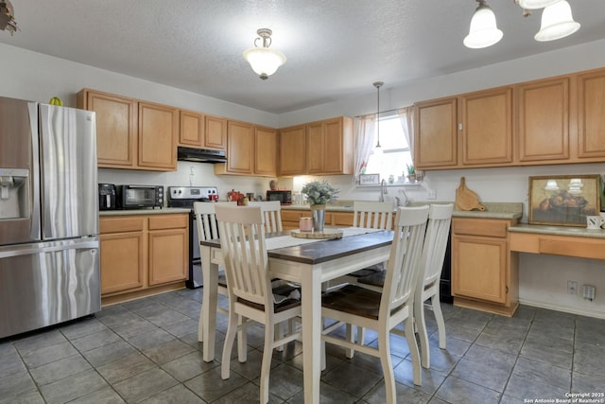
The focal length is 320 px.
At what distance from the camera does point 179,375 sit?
6.38 feet

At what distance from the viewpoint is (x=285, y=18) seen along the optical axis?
8.18ft

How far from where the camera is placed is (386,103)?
4.25 meters

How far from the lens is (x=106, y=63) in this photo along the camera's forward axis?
11.2ft

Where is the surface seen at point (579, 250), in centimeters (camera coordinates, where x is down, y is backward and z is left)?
(38, -252, -219)

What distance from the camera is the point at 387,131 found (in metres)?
4.30

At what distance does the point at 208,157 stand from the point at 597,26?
411 cm

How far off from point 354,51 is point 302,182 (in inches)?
99.3

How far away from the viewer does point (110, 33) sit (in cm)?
276

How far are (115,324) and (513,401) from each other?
9.56 feet

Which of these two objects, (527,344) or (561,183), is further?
(561,183)

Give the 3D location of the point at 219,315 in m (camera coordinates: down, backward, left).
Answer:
(1.02, -2.88, 0.75)

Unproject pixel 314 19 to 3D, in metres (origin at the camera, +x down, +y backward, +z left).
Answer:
(-1.44, -2.51, -0.09)

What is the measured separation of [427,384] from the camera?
6.03 feet

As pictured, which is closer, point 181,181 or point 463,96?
point 463,96

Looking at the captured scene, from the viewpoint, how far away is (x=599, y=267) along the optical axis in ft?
9.39

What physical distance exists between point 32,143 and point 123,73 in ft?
5.10

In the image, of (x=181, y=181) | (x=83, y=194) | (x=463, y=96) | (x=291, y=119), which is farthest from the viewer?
(x=291, y=119)

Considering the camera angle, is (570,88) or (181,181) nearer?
(570,88)

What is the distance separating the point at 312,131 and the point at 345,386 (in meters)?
3.59

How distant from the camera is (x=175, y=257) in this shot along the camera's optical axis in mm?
3627

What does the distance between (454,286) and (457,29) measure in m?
2.34

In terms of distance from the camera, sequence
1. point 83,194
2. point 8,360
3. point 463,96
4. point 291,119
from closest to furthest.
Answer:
point 8,360 < point 83,194 < point 463,96 < point 291,119
